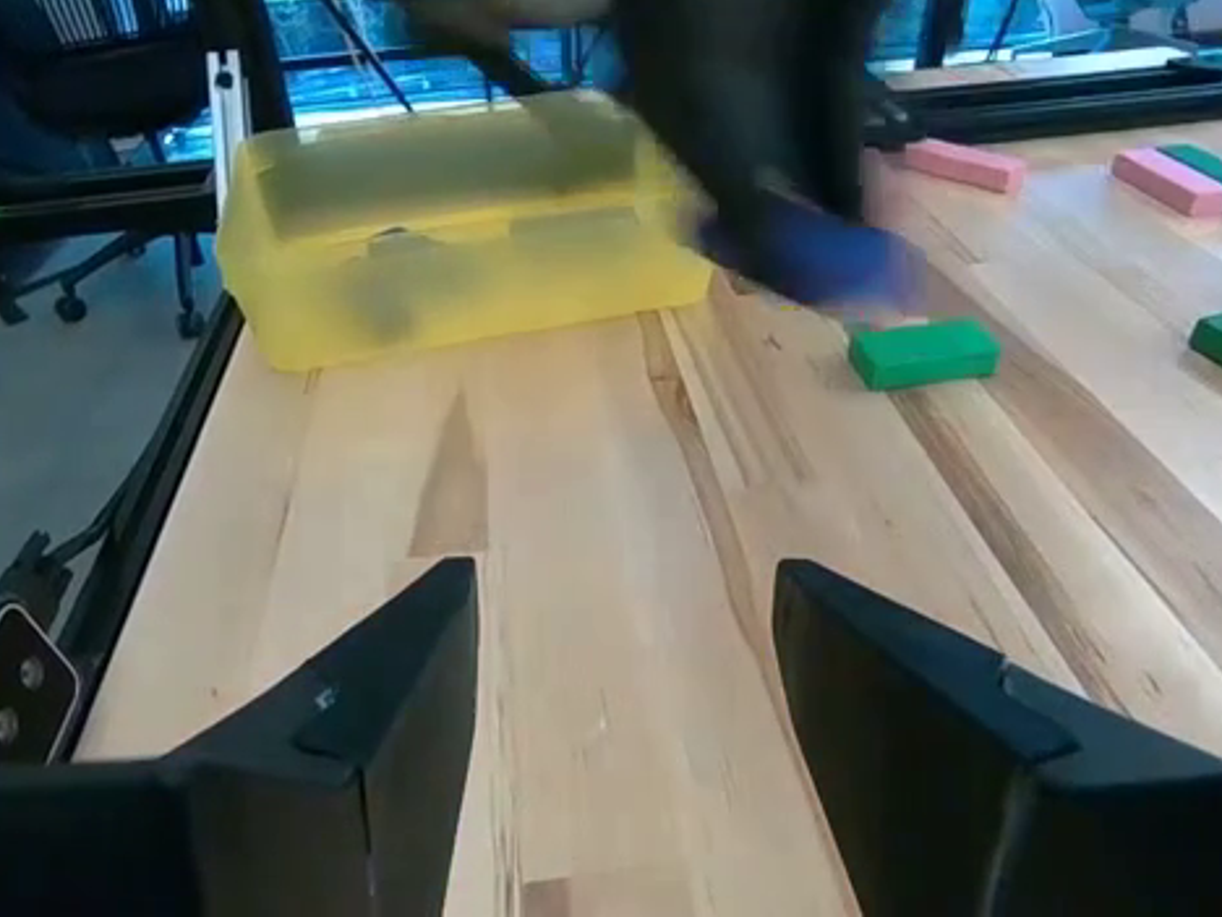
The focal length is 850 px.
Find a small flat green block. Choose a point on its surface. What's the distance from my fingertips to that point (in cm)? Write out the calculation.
Where the fingertips would meet: at (650, 593), depth ≈ 10.9 cm
Small flat green block: at (923, 351), depth ≈ 38.2 cm
Ahead = object depth - fingertip depth = 38.2 - 10.9 = 27.3 cm
Right of the fingertips ≈ 14.9 cm
Down from the fingertips ≈ -6.2 cm
Total distance = √(ahead² + right² + down²) = √(27.3² + 14.9² + (-6.2)²) = 31.7 cm
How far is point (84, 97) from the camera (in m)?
2.06
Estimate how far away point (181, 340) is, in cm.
210.6
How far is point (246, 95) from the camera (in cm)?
52.8
